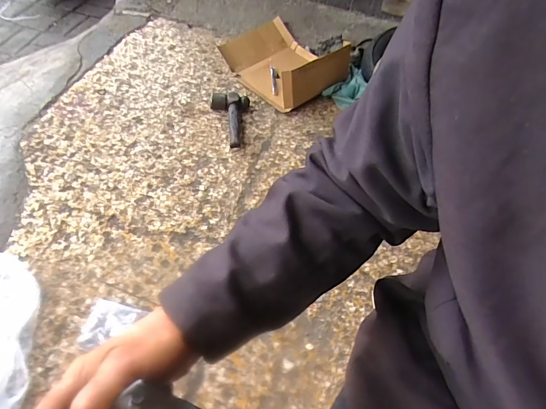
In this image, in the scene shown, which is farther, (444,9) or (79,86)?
(79,86)

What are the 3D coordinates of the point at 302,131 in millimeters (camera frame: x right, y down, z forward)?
(84, -217, 1085)

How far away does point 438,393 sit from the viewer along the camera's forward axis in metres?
0.343

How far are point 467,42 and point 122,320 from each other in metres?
0.705

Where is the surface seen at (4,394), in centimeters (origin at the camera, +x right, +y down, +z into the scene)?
(-44.2, 31.4, 55.5)

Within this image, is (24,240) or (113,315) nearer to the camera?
(113,315)

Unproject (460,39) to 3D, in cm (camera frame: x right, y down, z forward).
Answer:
(7.6, -6.7, 15.5)

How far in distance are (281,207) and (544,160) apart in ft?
0.606

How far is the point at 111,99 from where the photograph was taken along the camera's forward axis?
1.071m

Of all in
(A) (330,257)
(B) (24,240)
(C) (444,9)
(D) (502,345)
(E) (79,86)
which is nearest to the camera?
(C) (444,9)

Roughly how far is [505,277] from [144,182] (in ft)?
2.772

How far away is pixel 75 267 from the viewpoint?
728 millimetres

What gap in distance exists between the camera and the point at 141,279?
2.411 feet

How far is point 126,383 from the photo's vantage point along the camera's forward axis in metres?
0.220

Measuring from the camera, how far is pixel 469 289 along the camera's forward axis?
0.193 metres

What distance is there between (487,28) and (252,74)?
3.733ft

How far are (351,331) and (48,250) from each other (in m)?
0.663

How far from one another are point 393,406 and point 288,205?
0.702 feet

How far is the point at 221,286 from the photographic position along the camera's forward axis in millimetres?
275

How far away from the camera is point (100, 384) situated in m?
0.219

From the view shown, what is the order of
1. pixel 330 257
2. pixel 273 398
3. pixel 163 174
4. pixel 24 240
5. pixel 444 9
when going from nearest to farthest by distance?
pixel 444 9 < pixel 330 257 < pixel 273 398 < pixel 24 240 < pixel 163 174

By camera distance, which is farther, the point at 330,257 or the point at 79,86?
the point at 79,86

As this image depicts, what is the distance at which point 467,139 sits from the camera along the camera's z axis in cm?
16.3
